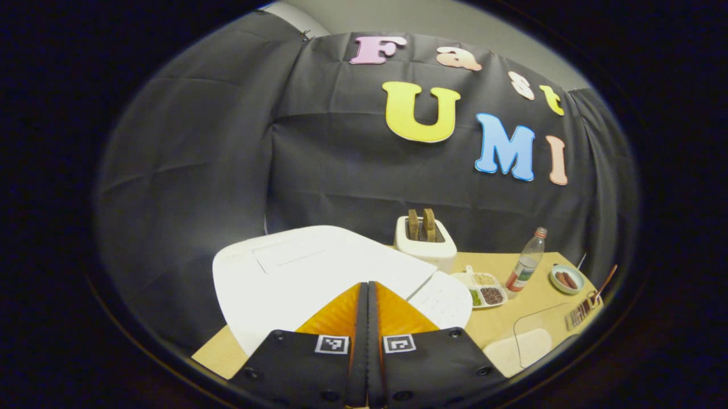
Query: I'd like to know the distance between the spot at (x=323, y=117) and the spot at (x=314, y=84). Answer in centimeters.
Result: 25.9 centimeters
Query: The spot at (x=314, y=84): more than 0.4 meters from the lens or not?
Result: yes
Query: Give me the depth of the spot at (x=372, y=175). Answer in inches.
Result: 29.4 inches
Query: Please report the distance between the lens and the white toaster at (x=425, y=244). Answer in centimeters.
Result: 36.2 centimeters
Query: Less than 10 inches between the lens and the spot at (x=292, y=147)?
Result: no
